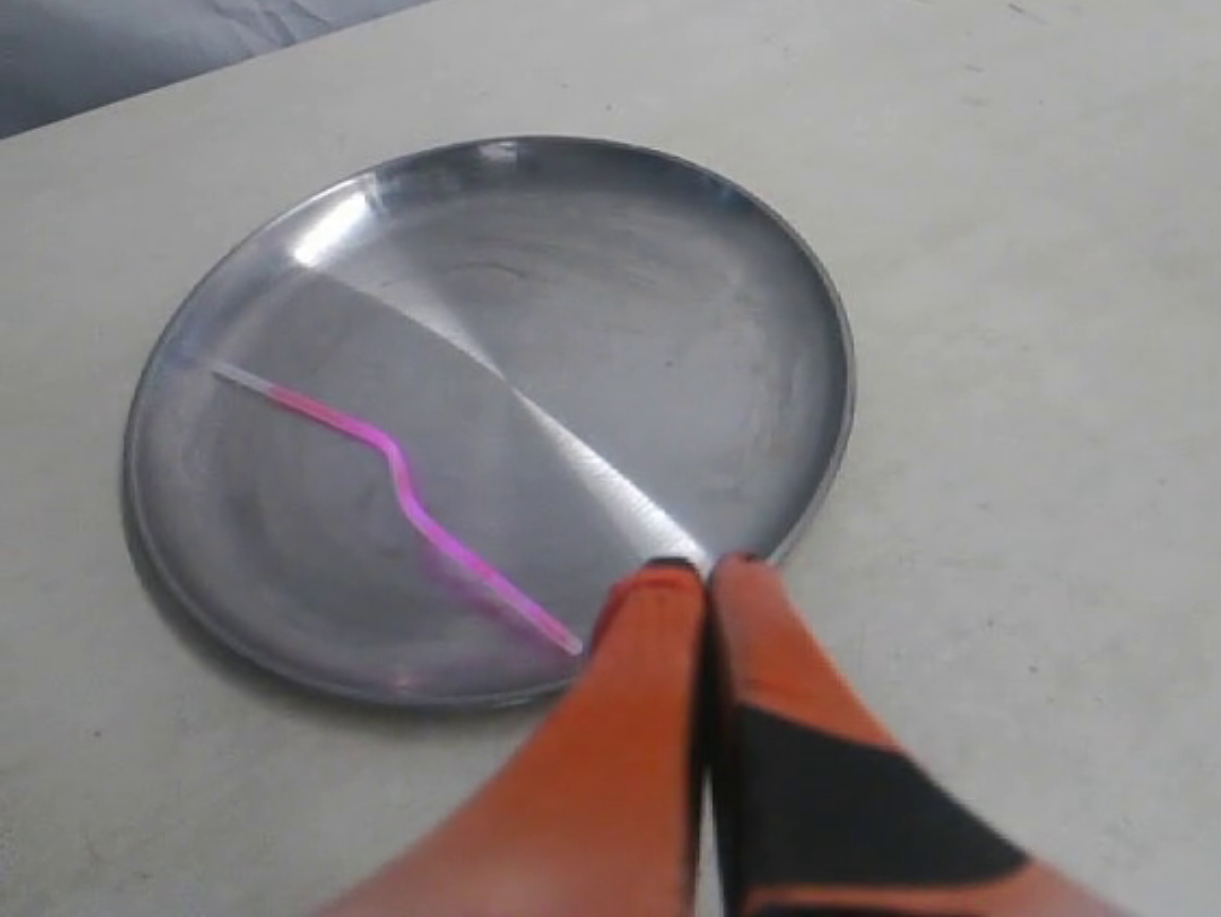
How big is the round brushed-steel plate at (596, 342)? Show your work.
Real size ≈ 24.7 cm
Opposite edges: (177, 598), (788, 227)
Size in pixels = √((788 - 177)² + (598 - 227)²) = 715 px
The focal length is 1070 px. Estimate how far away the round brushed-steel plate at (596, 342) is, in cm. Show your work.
Depth = focal length · real size / size in pixels = 1070 · 24.7 / 715 = 37.0 cm
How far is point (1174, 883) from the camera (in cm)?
27.6
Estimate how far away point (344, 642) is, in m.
0.32
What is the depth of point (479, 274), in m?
0.42
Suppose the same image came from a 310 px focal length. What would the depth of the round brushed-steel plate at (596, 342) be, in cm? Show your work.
Depth = focal length · real size / size in pixels = 310 · 24.7 / 715 = 10.7 cm
